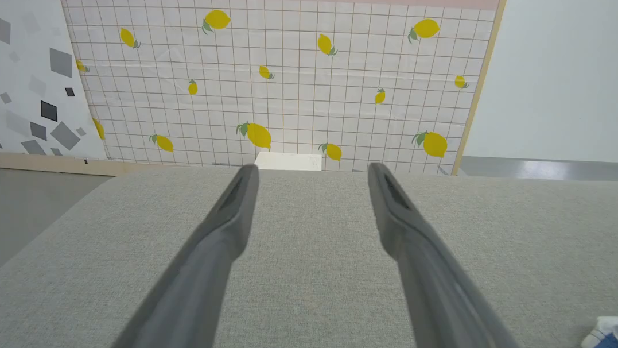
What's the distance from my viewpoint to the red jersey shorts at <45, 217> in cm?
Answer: No red jersey shorts in view, so I can't say.
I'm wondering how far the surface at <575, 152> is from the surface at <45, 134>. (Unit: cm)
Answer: About 207.5 cm, straight-line.
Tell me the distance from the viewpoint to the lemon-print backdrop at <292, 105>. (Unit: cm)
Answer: 89.2 cm from the camera.
